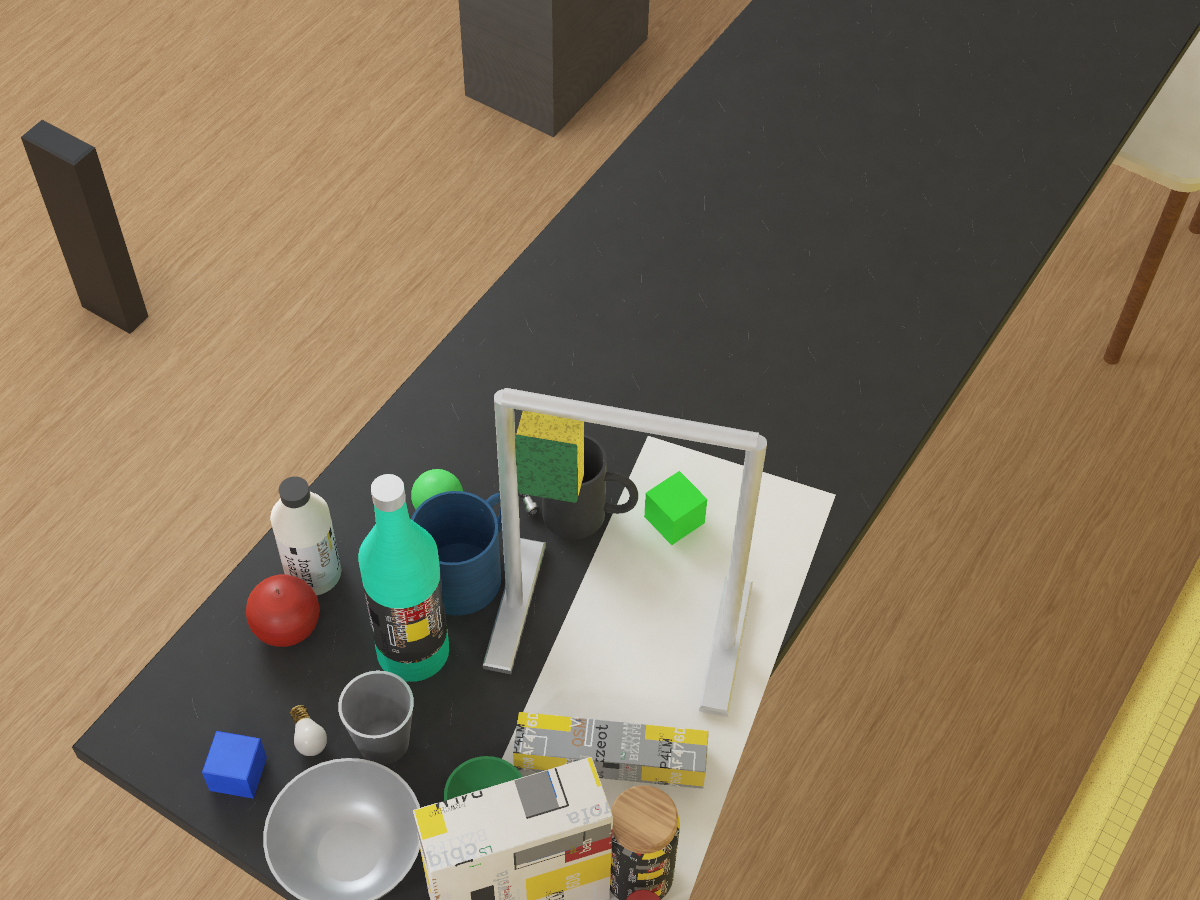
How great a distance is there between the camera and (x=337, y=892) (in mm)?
1618

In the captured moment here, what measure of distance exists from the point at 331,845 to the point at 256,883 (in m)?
0.851

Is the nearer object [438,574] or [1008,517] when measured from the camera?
[438,574]

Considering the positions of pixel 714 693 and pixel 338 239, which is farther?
pixel 338 239

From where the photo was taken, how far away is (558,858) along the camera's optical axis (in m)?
1.503

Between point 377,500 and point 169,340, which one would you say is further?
point 169,340

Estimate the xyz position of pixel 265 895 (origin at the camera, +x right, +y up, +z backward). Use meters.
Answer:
(-0.477, -0.635, -2.424)

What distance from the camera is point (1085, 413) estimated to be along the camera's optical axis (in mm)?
2942

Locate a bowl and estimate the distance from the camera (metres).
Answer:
(342, 831), 1.658 metres

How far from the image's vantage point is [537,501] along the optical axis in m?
1.890

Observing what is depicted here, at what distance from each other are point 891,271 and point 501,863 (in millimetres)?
960

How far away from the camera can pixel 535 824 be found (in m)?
1.462

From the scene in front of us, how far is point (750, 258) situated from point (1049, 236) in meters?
0.380

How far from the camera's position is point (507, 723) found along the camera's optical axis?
1732mm

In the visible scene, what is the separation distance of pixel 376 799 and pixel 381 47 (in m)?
2.151

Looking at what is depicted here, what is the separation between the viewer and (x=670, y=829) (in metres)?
1.518

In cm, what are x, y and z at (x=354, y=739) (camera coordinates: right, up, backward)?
(-23.9, -28.2, -165.9)

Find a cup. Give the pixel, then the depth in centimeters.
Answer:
(378,715), 172.1 centimeters

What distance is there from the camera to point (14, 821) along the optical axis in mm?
2484
